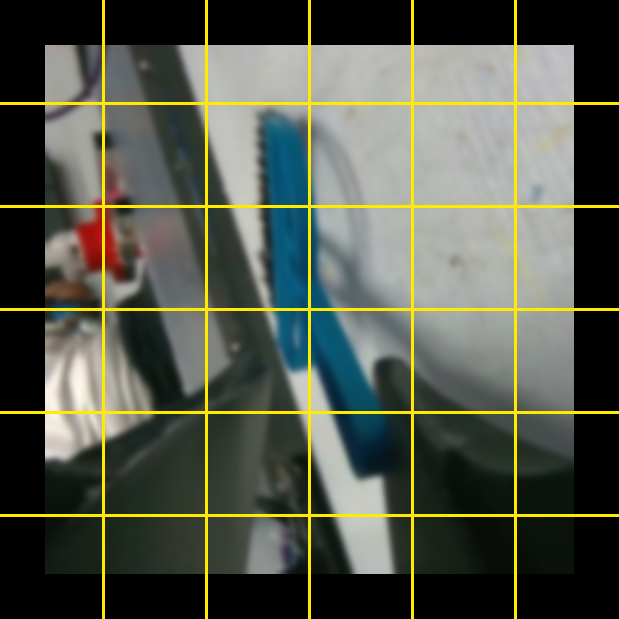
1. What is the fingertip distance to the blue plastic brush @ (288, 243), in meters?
0.058 m.
